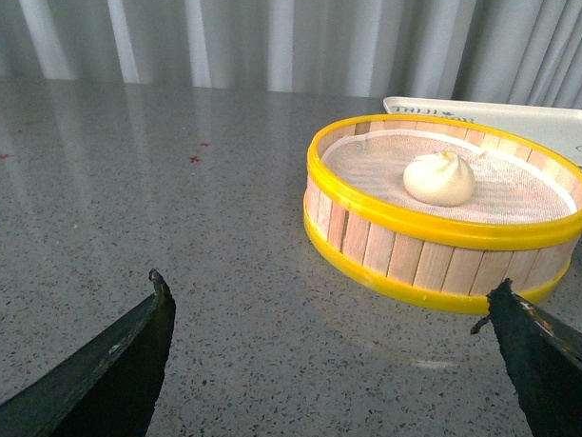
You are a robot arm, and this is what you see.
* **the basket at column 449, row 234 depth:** 21.7 cm
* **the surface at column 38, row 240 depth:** 29.5 cm
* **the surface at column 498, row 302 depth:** 9.6 cm
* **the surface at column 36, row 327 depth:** 22.2 cm
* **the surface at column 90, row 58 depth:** 73.1 cm
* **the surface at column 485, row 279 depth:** 23.1 cm
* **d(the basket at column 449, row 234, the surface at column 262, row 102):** 52.8 cm
